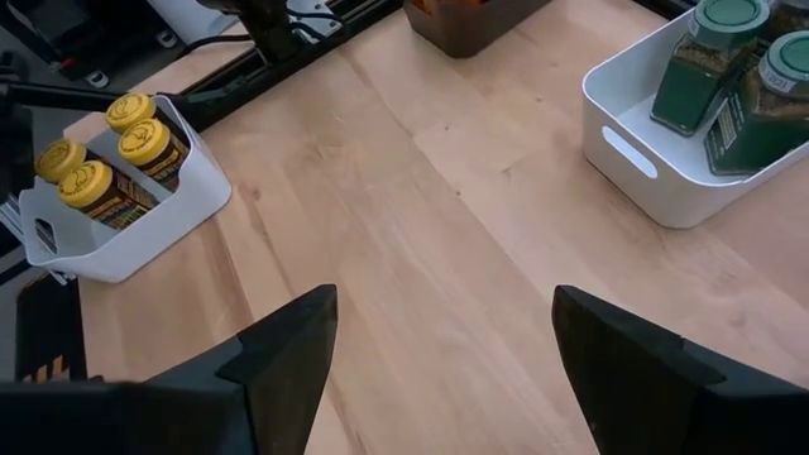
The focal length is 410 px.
Input: One statement says the yellow-lidded spice jar @ (99, 191) is right of the image centre; another says it is left. Which should be accepted, the first or the second?
Output: the second
Input: Which way must the camera pan, right or left, for the yellow-lidded spice jar @ (99, 191) to leave the frame without ever passing the middle?
Output: right
Input: If an object sitting exactly at the photo's centre swapped places with the lid @ (144, 139), which way would the lid @ (144, 139) move, right or left?
Output: right
Input: Would turning the camera right swing it away from or toward the lid @ (144, 139)?
Output: away from
